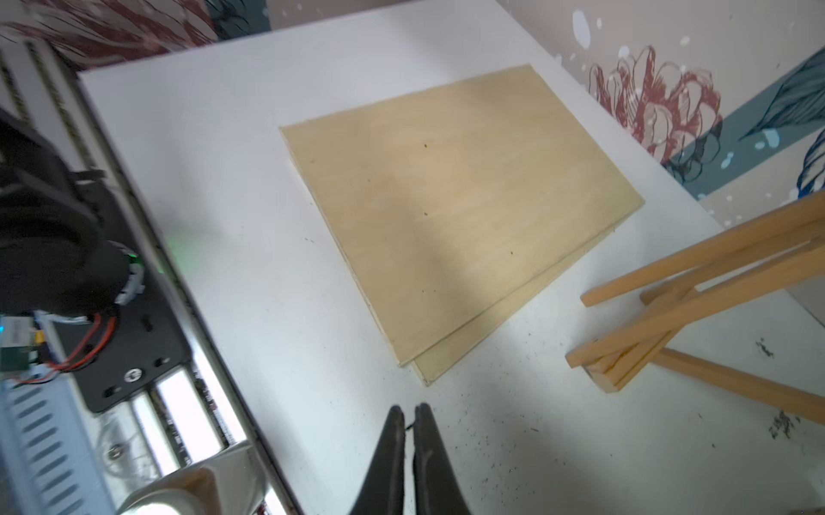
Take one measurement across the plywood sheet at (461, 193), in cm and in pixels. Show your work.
Actual size ≈ 29.7 cm
Opposite edges: (398, 97), (523, 285)
Size in the image = √((523 - 398)² + (285 - 97)²) = 226 px
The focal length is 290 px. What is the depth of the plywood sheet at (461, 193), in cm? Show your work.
Depth = focal length · actual size / size in the image = 290 · 29.7 / 226 = 38.1 cm
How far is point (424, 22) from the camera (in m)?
0.527
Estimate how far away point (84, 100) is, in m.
0.332
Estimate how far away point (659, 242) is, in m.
0.442
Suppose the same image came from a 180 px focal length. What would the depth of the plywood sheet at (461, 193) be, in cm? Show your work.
Depth = focal length · actual size / size in the image = 180 · 29.7 / 226 = 23.7 cm
